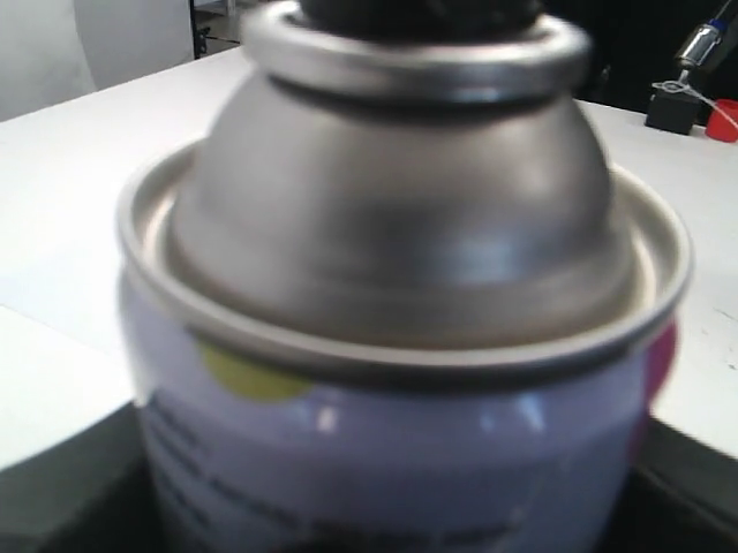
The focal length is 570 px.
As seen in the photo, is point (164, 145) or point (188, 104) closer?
point (164, 145)

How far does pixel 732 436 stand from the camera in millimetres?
263

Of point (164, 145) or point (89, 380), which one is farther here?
point (164, 145)

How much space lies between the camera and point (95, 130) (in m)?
0.475

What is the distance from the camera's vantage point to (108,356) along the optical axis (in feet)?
0.894

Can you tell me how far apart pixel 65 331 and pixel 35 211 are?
0.411 feet

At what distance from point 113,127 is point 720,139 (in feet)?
1.904

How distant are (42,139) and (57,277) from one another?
189 mm

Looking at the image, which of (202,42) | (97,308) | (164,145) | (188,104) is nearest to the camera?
(97,308)

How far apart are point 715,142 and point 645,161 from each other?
0.389 ft

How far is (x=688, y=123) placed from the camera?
582mm

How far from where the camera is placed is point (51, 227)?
0.357m

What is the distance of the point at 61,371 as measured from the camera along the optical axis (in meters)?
0.264

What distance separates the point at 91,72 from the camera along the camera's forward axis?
0.709m

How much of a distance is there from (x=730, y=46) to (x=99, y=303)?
25.53 inches

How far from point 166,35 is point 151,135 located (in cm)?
44.0

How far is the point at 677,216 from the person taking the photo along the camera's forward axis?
415 mm

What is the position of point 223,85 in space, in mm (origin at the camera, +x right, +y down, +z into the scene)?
(-148, -170, 589)

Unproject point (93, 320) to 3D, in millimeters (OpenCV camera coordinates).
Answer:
(-139, 36, 291)

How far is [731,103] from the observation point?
1.915 feet

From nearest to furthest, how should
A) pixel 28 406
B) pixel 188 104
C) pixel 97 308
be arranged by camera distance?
1. pixel 28 406
2. pixel 97 308
3. pixel 188 104

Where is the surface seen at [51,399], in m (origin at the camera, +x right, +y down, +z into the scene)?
(-0.138, 0.065, 0.251)
